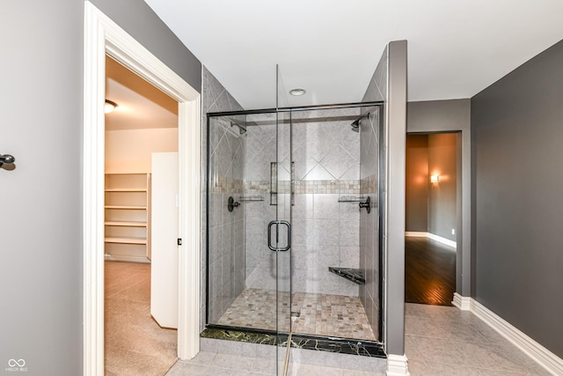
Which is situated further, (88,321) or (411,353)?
(411,353)

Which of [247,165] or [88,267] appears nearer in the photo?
[88,267]

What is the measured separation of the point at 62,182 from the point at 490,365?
3045mm

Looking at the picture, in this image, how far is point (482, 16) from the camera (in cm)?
158

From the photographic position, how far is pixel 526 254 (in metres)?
2.15

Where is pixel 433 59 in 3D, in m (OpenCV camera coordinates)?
(1.28, -1.09, 2.13)

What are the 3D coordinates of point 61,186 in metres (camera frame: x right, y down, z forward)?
(-0.88, -0.01, 1.00)

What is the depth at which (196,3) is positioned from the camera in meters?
1.48

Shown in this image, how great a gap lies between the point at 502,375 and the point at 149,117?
504 cm

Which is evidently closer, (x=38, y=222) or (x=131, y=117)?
(x=38, y=222)

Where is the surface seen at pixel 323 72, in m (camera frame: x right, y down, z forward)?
(0.39, -1.08, 2.36)

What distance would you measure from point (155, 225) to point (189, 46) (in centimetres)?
170

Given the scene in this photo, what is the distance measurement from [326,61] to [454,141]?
5413 millimetres

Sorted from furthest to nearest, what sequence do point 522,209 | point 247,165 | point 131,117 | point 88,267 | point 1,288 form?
point 131,117, point 522,209, point 247,165, point 88,267, point 1,288

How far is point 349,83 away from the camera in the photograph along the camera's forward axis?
8.57 ft

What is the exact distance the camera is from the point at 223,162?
210 centimetres

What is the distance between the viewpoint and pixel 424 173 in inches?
312

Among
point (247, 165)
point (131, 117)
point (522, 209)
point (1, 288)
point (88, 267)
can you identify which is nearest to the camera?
point (1, 288)

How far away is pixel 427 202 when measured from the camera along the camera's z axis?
7840 mm

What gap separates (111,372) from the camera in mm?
1894

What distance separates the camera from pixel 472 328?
2.52 metres

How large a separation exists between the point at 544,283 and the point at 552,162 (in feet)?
3.10

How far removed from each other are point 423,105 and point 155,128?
14.8ft
